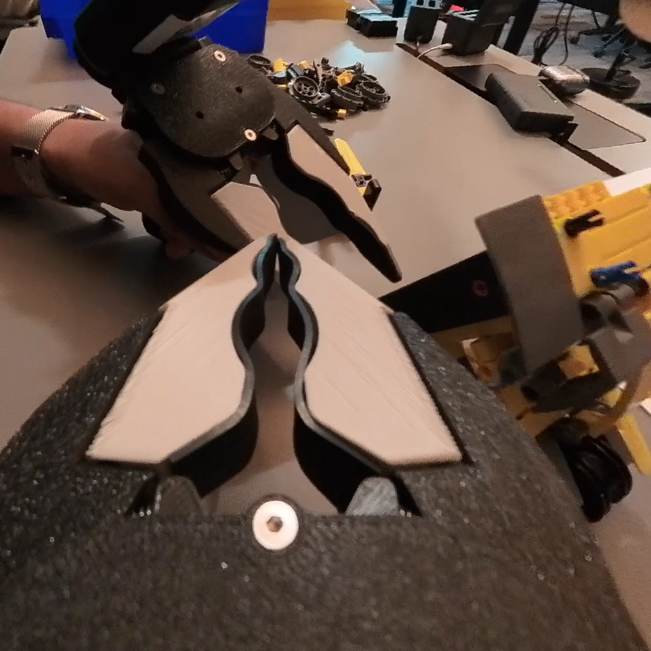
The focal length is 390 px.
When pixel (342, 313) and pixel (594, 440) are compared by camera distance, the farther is pixel (594, 440).
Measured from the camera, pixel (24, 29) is 0.495 m away.
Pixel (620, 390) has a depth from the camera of 0.143 m.
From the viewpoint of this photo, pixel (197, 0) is 0.112 m away.
